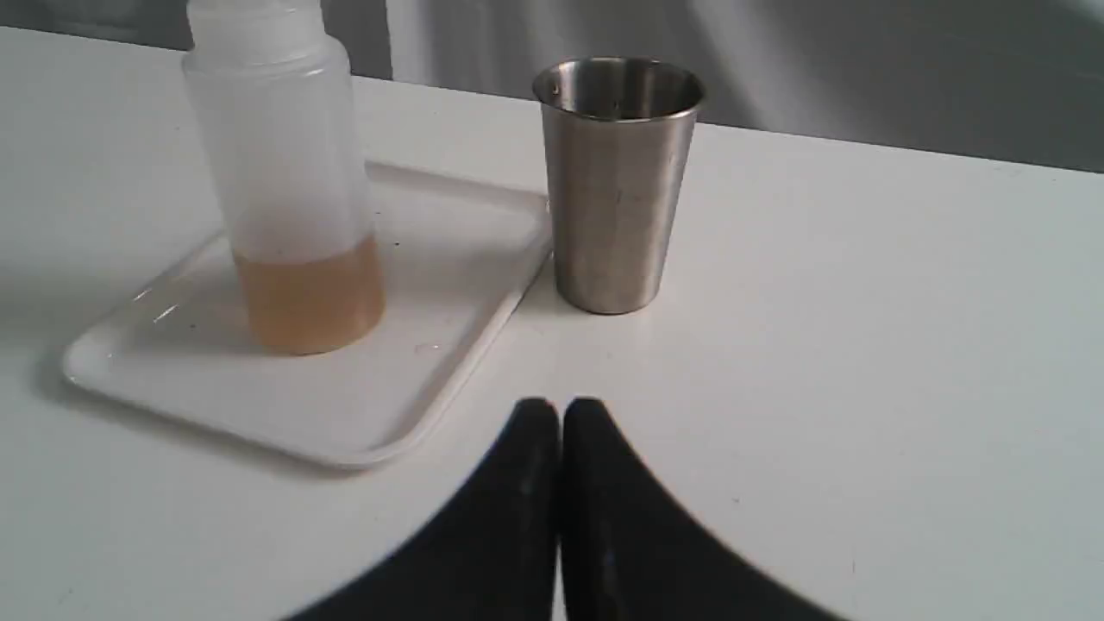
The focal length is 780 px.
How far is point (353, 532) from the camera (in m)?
0.316
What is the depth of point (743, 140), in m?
0.639
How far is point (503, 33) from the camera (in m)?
1.331
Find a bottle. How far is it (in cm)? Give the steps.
Location: (266, 63)
Endpoints: (214, 182), (361, 160)
Span in the image = sqrt((361 - 214)^2 + (182 - 160)^2) = 149 px
Physical span ≈ 6.5 cm
Distance from the camera = focal length * physical span / span in the image = 780 * 6.5 / 149 = 34.0 cm
